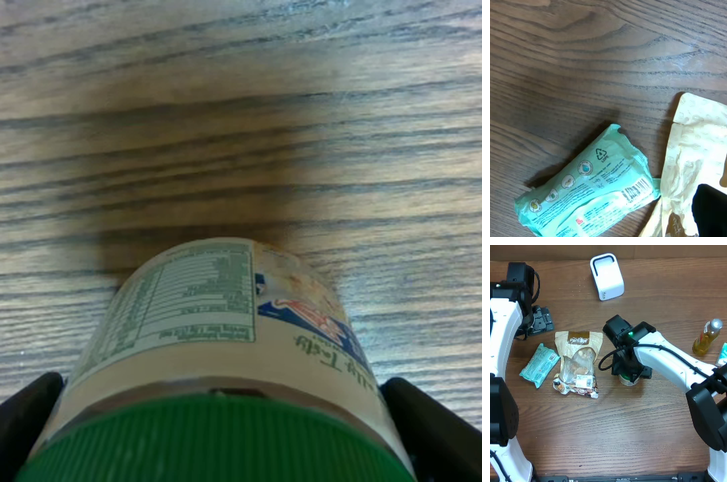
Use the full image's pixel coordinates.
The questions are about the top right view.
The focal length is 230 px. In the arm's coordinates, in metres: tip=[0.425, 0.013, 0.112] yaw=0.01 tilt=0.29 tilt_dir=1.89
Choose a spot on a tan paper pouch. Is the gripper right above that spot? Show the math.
Tan paper pouch: at (721, 163)
Where the gripper would land: (592, 128)
Gap right in the picture ~ 0.100 m
Gap up in the picture ~ -0.016 m
Picture right, in the arm's axes = (cos(yaw), sin(yaw)) = (cos(0.01), sin(0.01)) = (1.000, 0.010)
Picture up, in the arm's axes = (-sin(yaw), cos(yaw)) = (-0.010, 1.000)
Move = gap right * picture right + gap up * picture up = 0.100 * (1.000, 0.010) + (-0.016) * (-0.010, 1.000) = (0.100, -0.015) m
Goal = tip + move = (0.425, 0.013) + (0.100, -0.015) = (0.525, -0.002) m
Distance to move = sqrt(0.100**2 + (-0.015)**2) = 0.101 m
Lined up (within 0.02 m)? 0.101 >= 0.02, so no
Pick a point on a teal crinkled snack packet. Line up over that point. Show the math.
Teal crinkled snack packet: at (589, 190)
Where the gripper would land: (592, 128)
Gap right in the picture ~ 0.000 m
Gap up in the picture ~ -0.049 m
Picture right, in the arm's axes = (cos(yaw), sin(yaw)) = (cos(0.01), sin(0.01)) = (1.000, 0.010)
Picture up, in the arm's axes = (-sin(yaw), cos(yaw)) = (-0.010, 1.000)
Move = gap right * picture right + gap up * picture up = 0.000 * (1.000, 0.010) + (-0.049) * (-0.010, 1.000) = (0.000, -0.049) m
Goal = tip + move = (0.425, 0.013) + (0.000, -0.049) = (0.425, -0.036) m
Distance to move = sqrt(0.000**2 + (-0.049)**2) = 0.049 m
Lined up before moving (within 0.02 m)? 0.049 >= 0.02, so no
